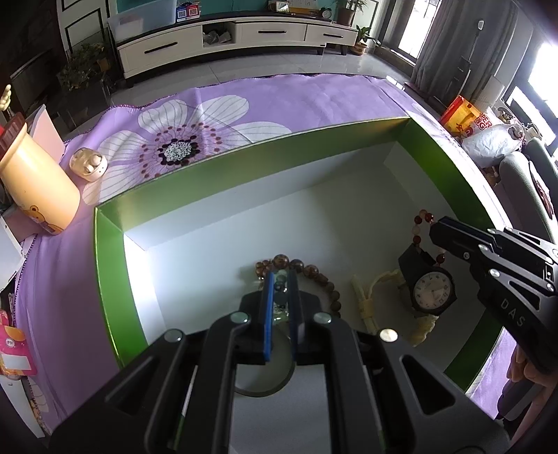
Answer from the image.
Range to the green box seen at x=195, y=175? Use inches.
approx. 4.6 inches
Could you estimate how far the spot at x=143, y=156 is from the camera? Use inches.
approx. 8.1 inches
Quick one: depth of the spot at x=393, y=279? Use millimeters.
approx. 158 millimeters
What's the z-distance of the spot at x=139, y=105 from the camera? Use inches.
approx. 37.8 inches
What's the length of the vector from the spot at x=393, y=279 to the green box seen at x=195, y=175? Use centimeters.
approx. 16.9 centimeters
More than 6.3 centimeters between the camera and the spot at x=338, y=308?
yep
